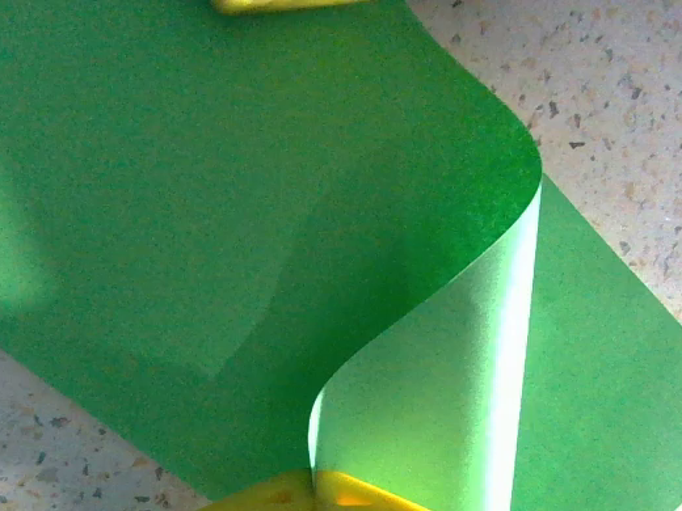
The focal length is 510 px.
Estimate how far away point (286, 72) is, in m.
0.09
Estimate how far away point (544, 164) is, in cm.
11.4
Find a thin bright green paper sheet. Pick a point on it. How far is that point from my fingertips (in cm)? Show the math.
Where the fingertips would meet: pixel (313, 501), depth ~ 9.3 cm
Thin bright green paper sheet: pixel (182, 203), depth ~ 9.1 cm
Forward = object depth - fingertip depth = 9.1 - 9.3 = -0.2 cm
Right of the fingertips ~ -2.3 cm
Down from the fingertips ~ -5.4 cm
Total distance = sqrt(forward**2 + right**2 + down**2) = sqrt((-0.2)**2 + (-2.3)**2 + (-5.4)**2) = 5.9 cm
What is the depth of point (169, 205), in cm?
9.1
